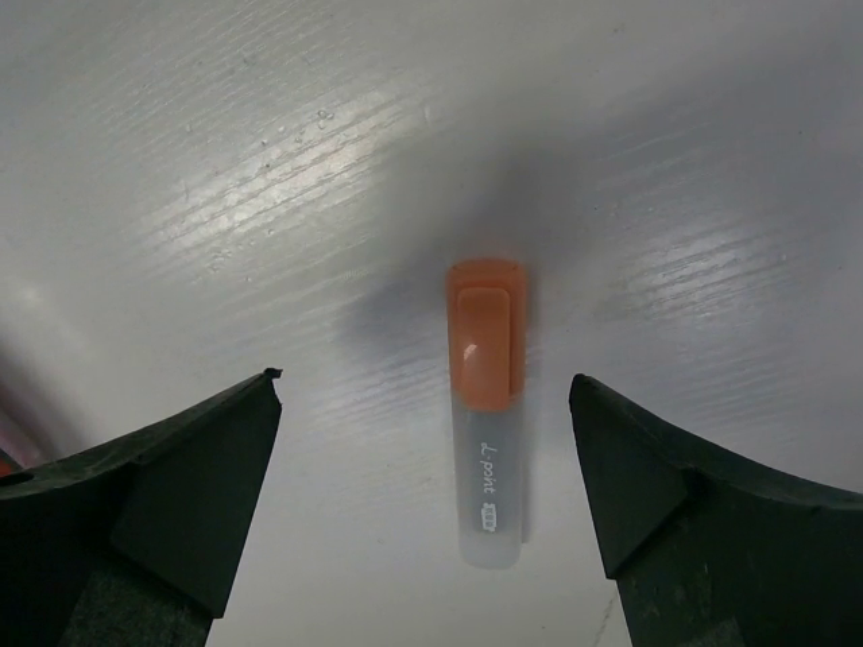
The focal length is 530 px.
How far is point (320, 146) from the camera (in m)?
0.155
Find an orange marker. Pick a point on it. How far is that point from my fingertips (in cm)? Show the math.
Where the fingertips would meet: pixel (422, 387), depth ≈ 14.9 cm
Orange marker: pixel (487, 290), depth ≈ 14.8 cm
Forward = object depth - fingertip depth = 14.8 - 14.9 = -0.1 cm
Right of the fingertips ≈ 1.8 cm
Down from the fingertips ≈ -2.7 cm
Straight-line distance = sqrt(forward^2 + right^2 + down^2) = sqrt((-0.1)^2 + 1.8^2 + (-2.7)^2) = 3.2 cm
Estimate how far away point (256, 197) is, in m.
0.163
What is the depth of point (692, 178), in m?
0.146
